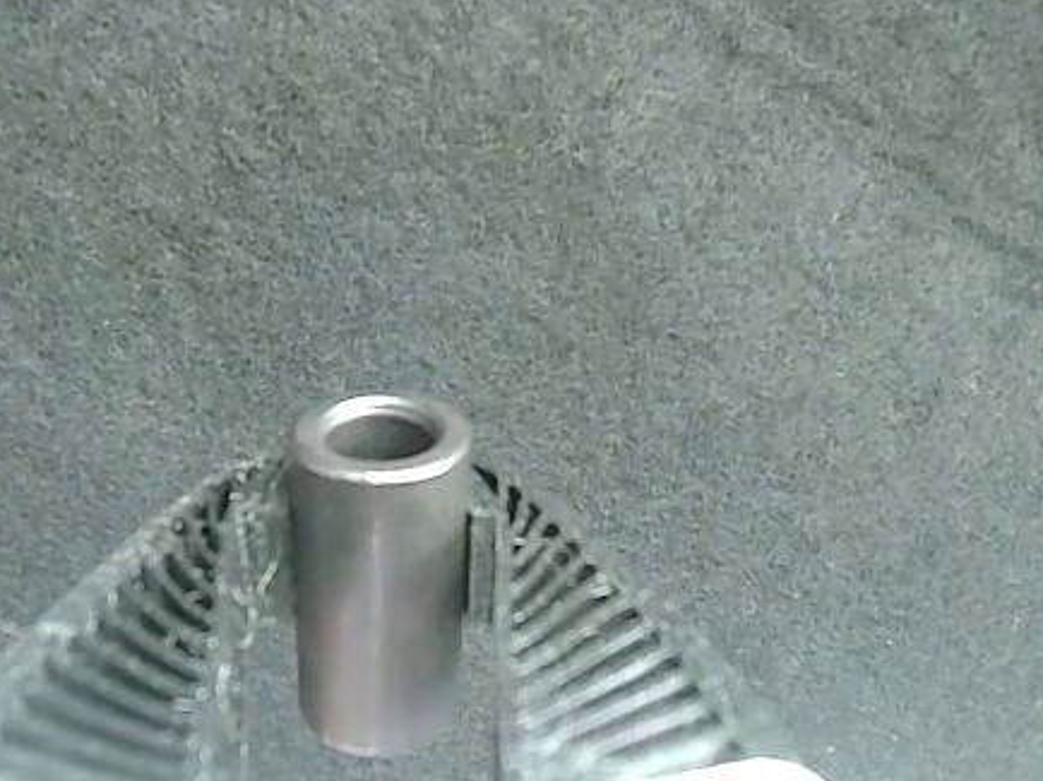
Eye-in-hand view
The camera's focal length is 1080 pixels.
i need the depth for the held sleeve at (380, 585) 0.118 m
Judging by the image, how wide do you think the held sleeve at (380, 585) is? 0.020 m
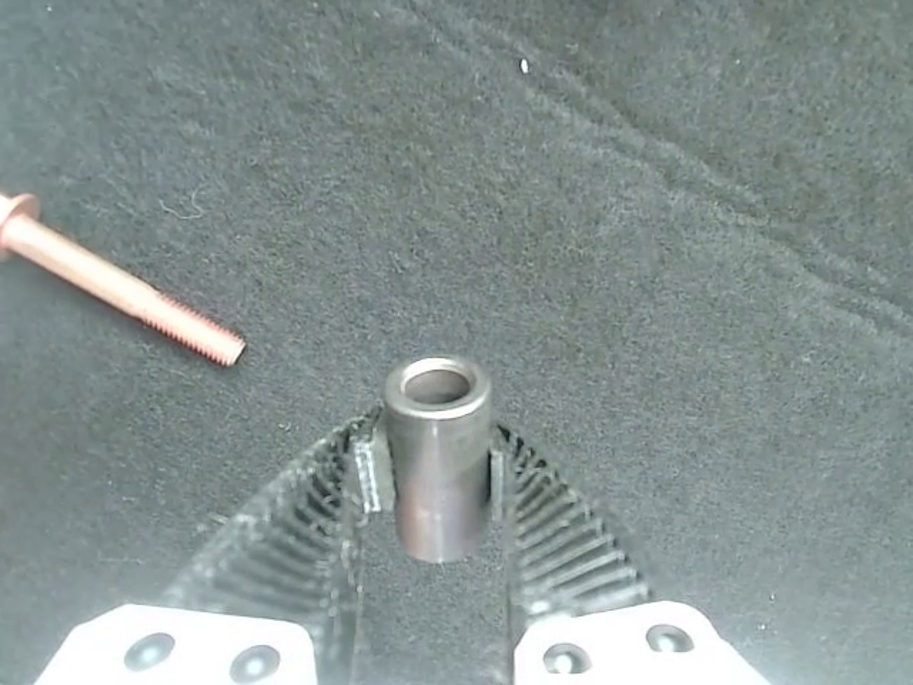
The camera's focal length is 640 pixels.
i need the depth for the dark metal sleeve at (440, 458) 0.116 m
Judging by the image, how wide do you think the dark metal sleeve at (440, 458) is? 0.018 m
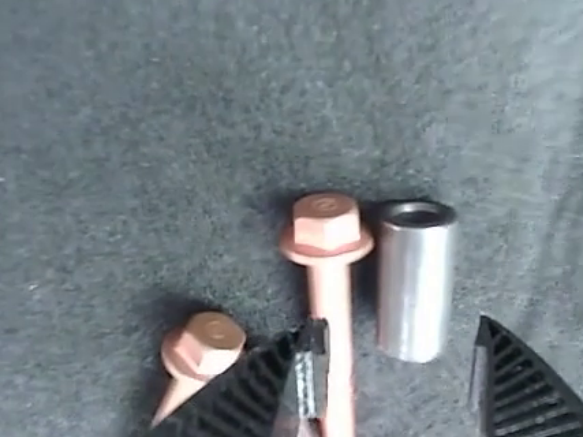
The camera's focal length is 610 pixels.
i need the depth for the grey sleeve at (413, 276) 0.138 m
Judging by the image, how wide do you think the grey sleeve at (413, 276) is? 0.017 m
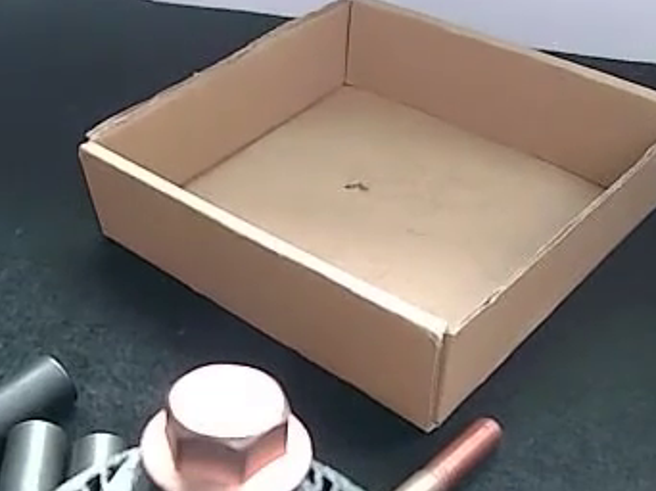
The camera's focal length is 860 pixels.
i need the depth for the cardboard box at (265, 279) 0.269 m
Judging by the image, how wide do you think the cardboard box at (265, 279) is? 0.169 m
